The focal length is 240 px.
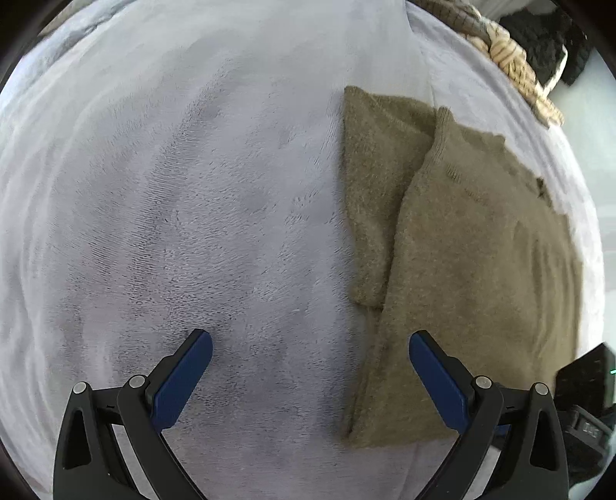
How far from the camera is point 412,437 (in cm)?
13.1

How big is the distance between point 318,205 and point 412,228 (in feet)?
0.220

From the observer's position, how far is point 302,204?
0.155 metres

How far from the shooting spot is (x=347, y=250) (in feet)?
0.516

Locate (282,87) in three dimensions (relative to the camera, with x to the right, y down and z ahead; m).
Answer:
(-0.023, -0.152, 0.164)

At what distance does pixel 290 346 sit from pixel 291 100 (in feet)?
0.616

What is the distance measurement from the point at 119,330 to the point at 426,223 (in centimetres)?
22.3

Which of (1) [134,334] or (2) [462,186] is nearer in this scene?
(1) [134,334]

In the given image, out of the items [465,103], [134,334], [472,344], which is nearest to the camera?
[134,334]

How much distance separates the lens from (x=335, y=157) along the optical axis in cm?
16.6

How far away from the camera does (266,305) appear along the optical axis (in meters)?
0.138

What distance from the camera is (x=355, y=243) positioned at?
0.155 metres

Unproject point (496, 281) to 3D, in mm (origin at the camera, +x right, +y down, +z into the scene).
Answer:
(163, 17, 158)

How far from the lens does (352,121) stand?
0.547ft

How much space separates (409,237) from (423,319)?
56 mm

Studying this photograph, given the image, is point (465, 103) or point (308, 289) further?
point (465, 103)

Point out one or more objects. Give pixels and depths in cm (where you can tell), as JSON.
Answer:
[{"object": "pale grey fleece blanket", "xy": [193, 192], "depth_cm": 13.9}, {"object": "striped knit cloth", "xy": [512, 62]}, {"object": "olive-brown knit sweater", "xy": [474, 246], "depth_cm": 16.0}, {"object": "black garment", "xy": [547, 42]}]

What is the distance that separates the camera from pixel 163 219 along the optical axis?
13.1 centimetres
